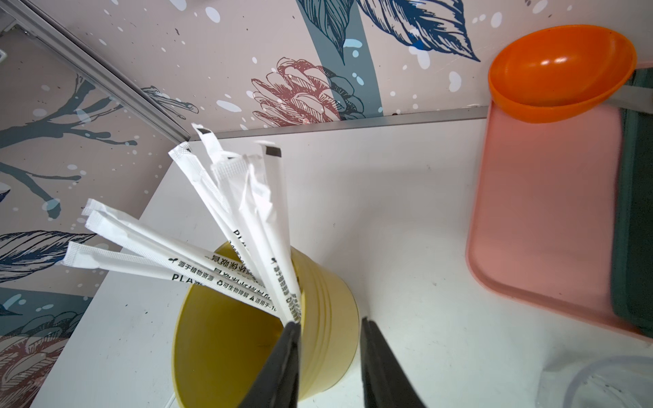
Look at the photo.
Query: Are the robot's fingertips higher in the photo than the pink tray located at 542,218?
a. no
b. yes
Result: a
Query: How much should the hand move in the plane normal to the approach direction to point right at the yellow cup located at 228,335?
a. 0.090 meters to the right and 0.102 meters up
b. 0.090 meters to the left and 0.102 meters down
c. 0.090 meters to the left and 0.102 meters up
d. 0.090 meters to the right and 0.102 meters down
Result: b
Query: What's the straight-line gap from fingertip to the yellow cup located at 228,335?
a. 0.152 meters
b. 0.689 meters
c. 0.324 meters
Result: a
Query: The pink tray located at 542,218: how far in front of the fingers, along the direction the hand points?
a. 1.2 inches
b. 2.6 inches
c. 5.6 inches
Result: c
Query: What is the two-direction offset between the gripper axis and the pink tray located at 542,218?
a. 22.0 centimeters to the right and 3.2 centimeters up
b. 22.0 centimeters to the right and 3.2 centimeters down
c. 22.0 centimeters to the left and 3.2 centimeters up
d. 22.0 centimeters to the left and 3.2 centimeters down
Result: b
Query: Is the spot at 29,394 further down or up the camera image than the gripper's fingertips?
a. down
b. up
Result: a
